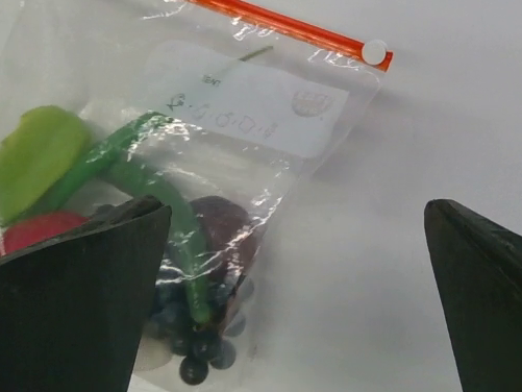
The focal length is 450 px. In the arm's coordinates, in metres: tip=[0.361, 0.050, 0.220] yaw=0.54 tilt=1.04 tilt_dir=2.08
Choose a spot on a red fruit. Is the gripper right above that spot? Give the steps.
Red fruit: pixel (44, 222)
Going straight down, the gripper lands at: (282, 216)
Gap right in the image ≈ -0.162 m
Gap up in the image ≈ -0.007 m
Image right, in the arm's axes = (cos(yaw), sin(yaw)) = (cos(0.54), sin(0.54)) = (0.858, 0.514)
Image up, in the arm's axes = (-sin(yaw), cos(yaw)) = (-0.514, 0.858)
Move = gap right · image right + gap up · image up = -0.162 · (0.858, 0.514) + (-0.007) · (-0.514, 0.858) = (-0.135, -0.089) m
Target = tip + move = (0.361, 0.050) + (-0.135, -0.089) = (0.226, -0.039) m
Length of the move = √((-0.135)² + (-0.089)²) = 0.162 m
Lined up (within 0.02 m)? 0.162 ≥ 0.02, so no
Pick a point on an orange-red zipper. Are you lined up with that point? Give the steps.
Orange-red zipper: pixel (216, 1)
Going straight down, the gripper lands at: (282, 216)
Gap right in the image ≈ -0.050 m
Gap up in the image ≈ 0.148 m
Image right, in the arm's axes = (cos(yaw), sin(yaw)) = (cos(0.54), sin(0.54)) = (0.858, 0.514)
Image up, in the arm's axes = (-sin(yaw), cos(yaw)) = (-0.514, 0.858)
Move = gap right · image right + gap up · image up = -0.050 · (0.858, 0.514) + 0.148 · (-0.514, 0.858) = (-0.119, 0.101) m
Target = tip + move = (0.361, 0.050) + (-0.119, 0.101) = (0.242, 0.151) m
Length of the move = √((-0.119)² + 0.101²) = 0.156 m
Lined up (within 0.02 m)? 0.156 ≥ 0.02, so no
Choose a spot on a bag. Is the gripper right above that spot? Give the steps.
Bag: pixel (175, 97)
Going straight down, the gripper lands at: (282, 216)
Gap right in the image ≈ -0.089 m
Gap up in the image ≈ 0.095 m
Image right, in the arm's axes = (cos(yaw), sin(yaw)) = (cos(0.54), sin(0.54)) = (0.858, 0.514)
Image up, in the arm's axes = (-sin(yaw), cos(yaw)) = (-0.514, 0.858)
Move = gap right · image right + gap up · image up = -0.089 · (0.858, 0.514) + 0.095 · (-0.514, 0.858) = (-0.125, 0.036) m
Target = tip + move = (0.361, 0.050) + (-0.125, 0.036) = (0.236, 0.086) m
Length of the move = √((-0.125)² + 0.036²) = 0.130 m
Lined up (within 0.02 m)? 0.130 ≥ 0.02, so no
